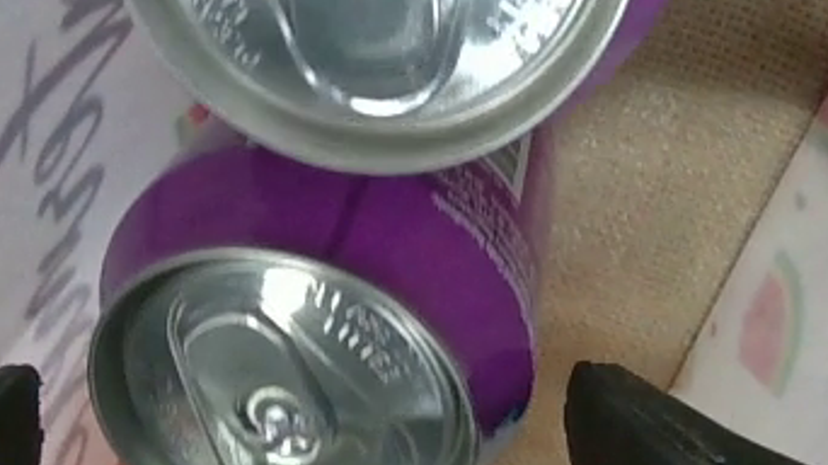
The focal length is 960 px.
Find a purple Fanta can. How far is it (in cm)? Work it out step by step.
Location: (313, 362)
Edge pixels: (96, 339), (534, 351)
Apparent span = sqrt((534 - 96)**2 + (351 - 339)**2) = 438 px
Physical span ~ 5.8 cm
Distance = focal length * physical span / apparent span = 960 * 5.8 / 438 = 12.7 cm
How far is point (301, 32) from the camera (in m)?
0.100
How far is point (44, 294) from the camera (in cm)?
16.6
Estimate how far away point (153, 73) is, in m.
0.168
